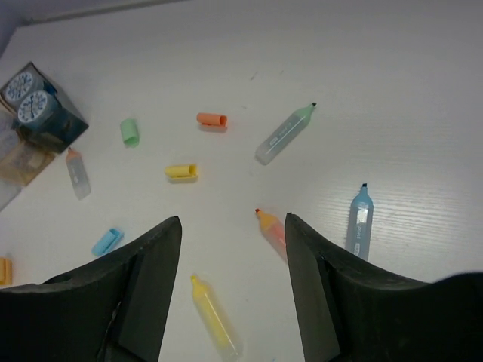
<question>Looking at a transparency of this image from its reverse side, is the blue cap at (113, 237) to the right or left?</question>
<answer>Right.</answer>
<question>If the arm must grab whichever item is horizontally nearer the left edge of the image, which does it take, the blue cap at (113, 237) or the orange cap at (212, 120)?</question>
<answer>The blue cap.</answer>
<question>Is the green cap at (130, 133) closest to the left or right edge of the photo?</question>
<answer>Left.</answer>
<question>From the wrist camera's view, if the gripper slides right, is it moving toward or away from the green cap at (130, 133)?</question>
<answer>Away from.</answer>
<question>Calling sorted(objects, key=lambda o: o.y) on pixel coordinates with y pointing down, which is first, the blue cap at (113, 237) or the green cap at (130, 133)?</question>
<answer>The green cap.</answer>
